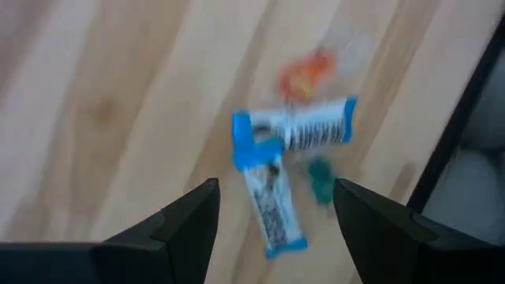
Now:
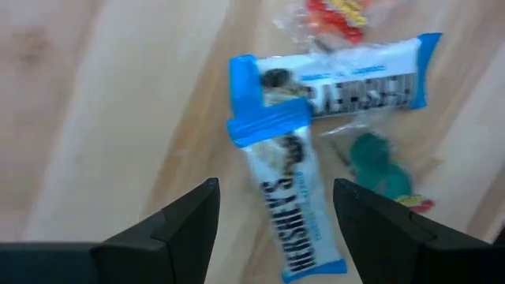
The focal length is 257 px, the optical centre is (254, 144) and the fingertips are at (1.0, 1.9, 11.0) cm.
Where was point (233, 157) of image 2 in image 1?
[234, 175]
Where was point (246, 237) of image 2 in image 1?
[242, 227]
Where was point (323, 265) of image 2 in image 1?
[291, 243]
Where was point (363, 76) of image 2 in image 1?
[312, 124]
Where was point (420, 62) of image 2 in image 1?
[346, 115]
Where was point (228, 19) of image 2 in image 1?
[230, 91]
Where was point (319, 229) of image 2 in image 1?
[289, 219]
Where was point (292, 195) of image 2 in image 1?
[272, 198]
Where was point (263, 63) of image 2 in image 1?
[253, 116]
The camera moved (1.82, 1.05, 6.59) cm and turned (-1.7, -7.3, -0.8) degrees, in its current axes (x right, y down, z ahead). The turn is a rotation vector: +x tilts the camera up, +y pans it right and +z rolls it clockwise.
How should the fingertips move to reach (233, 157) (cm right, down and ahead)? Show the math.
Same point in image 1: (234, 175)
Lens distortion: small
Without the rotation = (234, 175) rotated by (1.7, 7.3, 0.8) degrees = (266, 167)
Disparity in x = 266 − 233 = 33 px
Pixels from centre = 266 − 254 = 12 px
Depth = (focal length × move right − pixels from centre × move ahead) ÷ disparity = (257 × 1.82 − 12 × 6.59) ÷ 33 = (467.74 − 79.08) ÷ 33 = 388.66 ÷ 33 = 11.8 cm
Right of the camera = (x − centre x) × depth ÷ focal length = (233 − 254) × 11.8 ÷ 257 = -1.0 cm
Down from the camera = (y − centre y) × depth ÷ focal length = (157 − 144) × 11.8 ÷ 257 = 0.6 cm
Offset = (right, down, depth) − fingertips = (-1.0, 0.6, 11.8) − (1.0, 1.9, 11.0) = (-2.0, -1.3, 0.8) cm
If I closed now, would that point be between the fingertips? maybe
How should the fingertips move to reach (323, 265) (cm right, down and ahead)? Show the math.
Same point in image 1: (291, 243)
Lens distortion: small
Without the rotation = (291, 243) rotated by (1.7, 7.3, 0.8) degrees = (323, 238)
Disparity in y = 238 − 265 = -27 px
Pixels from centre = 238 − 144 = 94 px
Depth = (focal length × move down − pixels from centre × move ahead) ÷ disparity = (257 × 1.05 − 94 × 6.59) ÷ (-27) = (269.85 − 619.46) ÷ (-27) = -349.61 ÷ (-27) = 12.9 cm
Right of the camera = (x − centre x) × depth ÷ focal length = (323 − 254) × 12.9 ÷ 257 = 3.5 cm
Down from the camera = (y − centre y) × depth ÷ focal length = (265 − 144) × 12.9 ÷ 257 = 6.1 cm
Offset = (right, down, depth) − fingertips = (3.5, 6.1, 12.9) − (1.0, 1.9, 11.0) = (2.5, 4.2, 1.9) cm
If I closed now, would that point be between the fingertips? no
